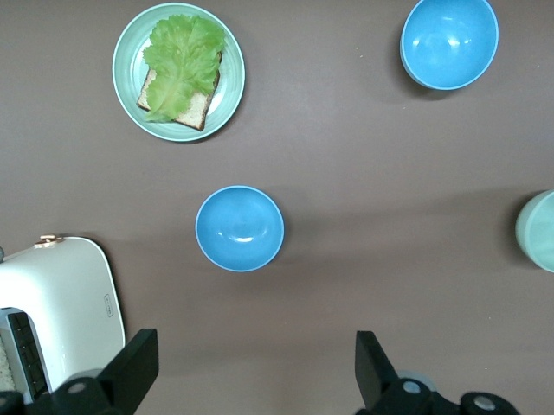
> i need the depth for point x=135, y=321
In millimetres, please. Answer in a sentence.
The estimated depth of point x=135, y=321 from the camera is 594 millimetres.
> Point to the duller blue bowl.
x=240, y=228
> Can you tell how far point x=272, y=170 is from the camera? In millimetres, please. Answer in a sentence.
Point x=272, y=170 appears at a camera distance of 548 millimetres.
> Guess how far the brighter blue bowl is from the lens. In millimetres, please. Answer in a sentence.
The brighter blue bowl lies at roughly 503 millimetres from the camera.
